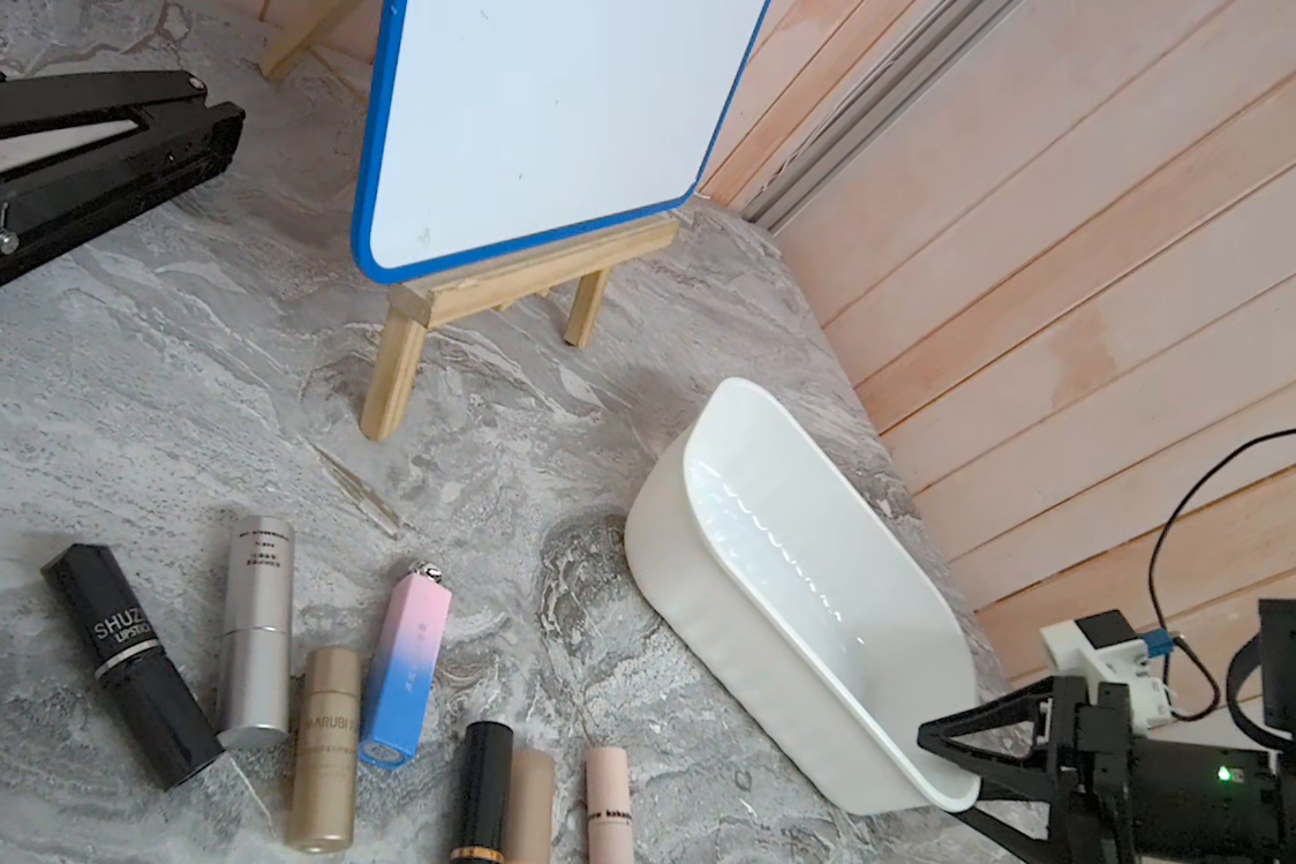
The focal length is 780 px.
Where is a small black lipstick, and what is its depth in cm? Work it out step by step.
Pixel: (136, 675)
Endpoints: (65, 551), (195, 773)
Span in the image = √((195 - 65)² + (773 - 551)²) = 257 px
Physical span ≈ 7.5 cm
Depth = focal length · physical span / span in the image = 780 · 7.5 / 257 = 22.8 cm
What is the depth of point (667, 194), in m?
0.45
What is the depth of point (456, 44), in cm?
24.5
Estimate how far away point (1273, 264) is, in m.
0.58
